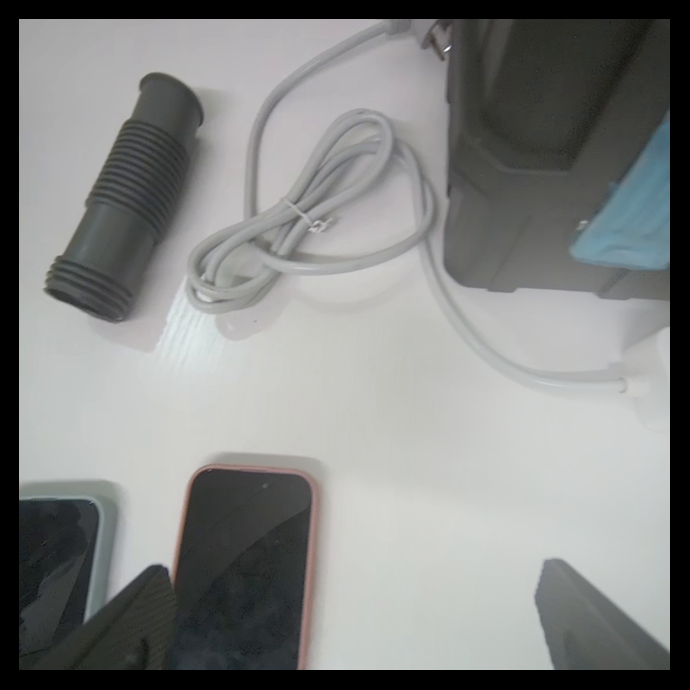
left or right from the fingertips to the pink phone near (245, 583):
left
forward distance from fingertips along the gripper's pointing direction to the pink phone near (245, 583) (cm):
7.1
